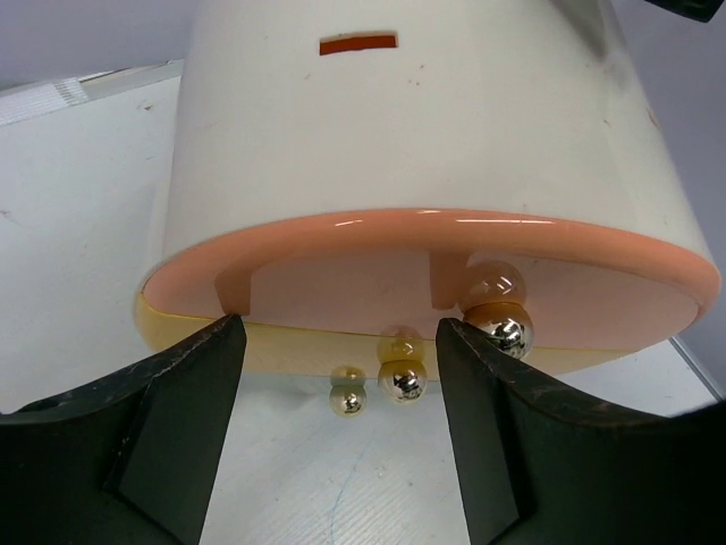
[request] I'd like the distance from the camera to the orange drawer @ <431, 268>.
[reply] 0.123 meters
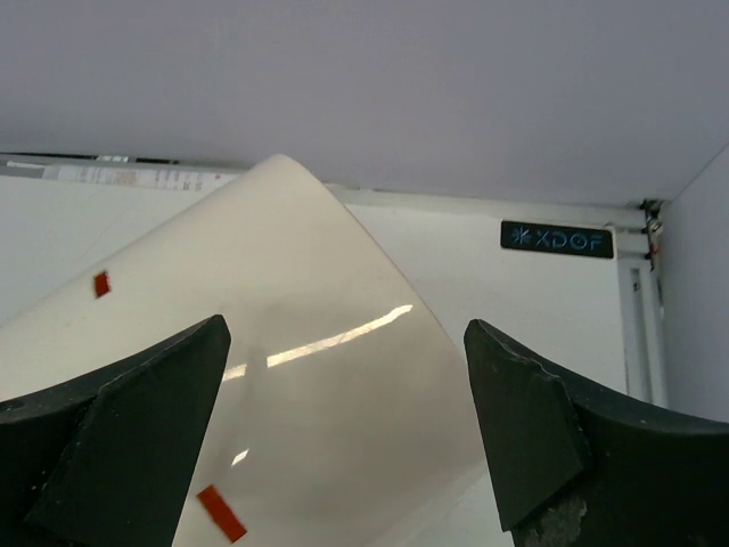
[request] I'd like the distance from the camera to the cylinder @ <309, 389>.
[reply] 0.168 meters
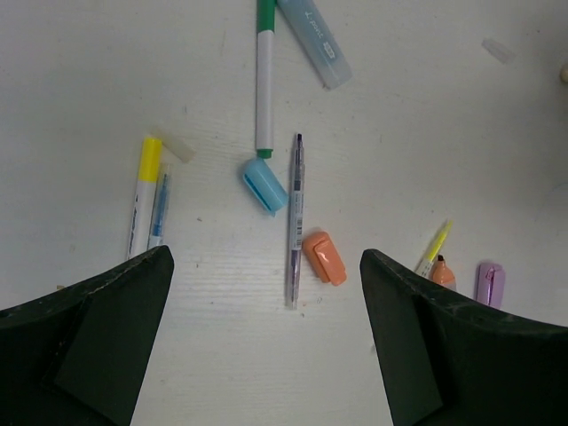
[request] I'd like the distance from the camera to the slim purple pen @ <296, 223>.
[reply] 0.281 meters
